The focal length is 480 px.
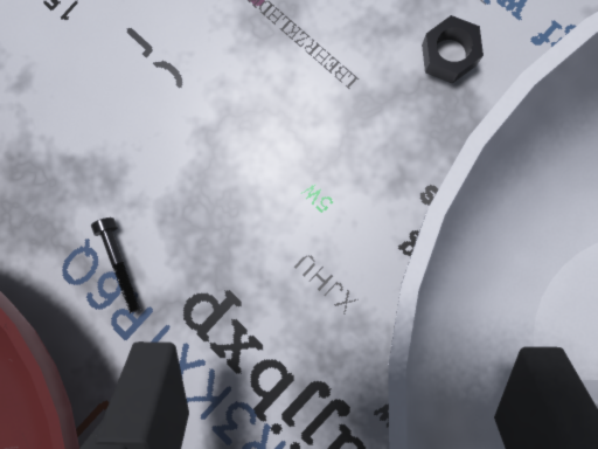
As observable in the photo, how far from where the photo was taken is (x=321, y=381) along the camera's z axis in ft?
0.493

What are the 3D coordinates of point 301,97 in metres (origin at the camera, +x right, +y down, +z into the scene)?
(0.001, -0.042, 0.157)

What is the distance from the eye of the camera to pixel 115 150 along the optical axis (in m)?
0.162

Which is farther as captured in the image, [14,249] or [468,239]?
[14,249]

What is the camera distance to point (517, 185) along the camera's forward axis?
12.5 centimetres

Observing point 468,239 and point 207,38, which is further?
point 207,38

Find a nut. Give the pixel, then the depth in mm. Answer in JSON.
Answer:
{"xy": [459, 35], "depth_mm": 149}

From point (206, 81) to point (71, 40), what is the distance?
0.166 feet

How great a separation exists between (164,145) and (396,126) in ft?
0.253

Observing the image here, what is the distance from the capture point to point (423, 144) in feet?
0.499

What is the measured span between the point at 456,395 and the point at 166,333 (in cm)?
9.1

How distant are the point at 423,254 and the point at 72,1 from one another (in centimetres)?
15.5

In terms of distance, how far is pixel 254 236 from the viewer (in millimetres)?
155

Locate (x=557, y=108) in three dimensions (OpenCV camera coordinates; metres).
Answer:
(0.060, -0.027, 0.110)

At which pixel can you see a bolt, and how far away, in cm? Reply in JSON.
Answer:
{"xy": [116, 260], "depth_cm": 15.3}

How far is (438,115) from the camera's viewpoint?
152 millimetres

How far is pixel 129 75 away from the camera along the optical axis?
163 mm

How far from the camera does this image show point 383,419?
0.485ft
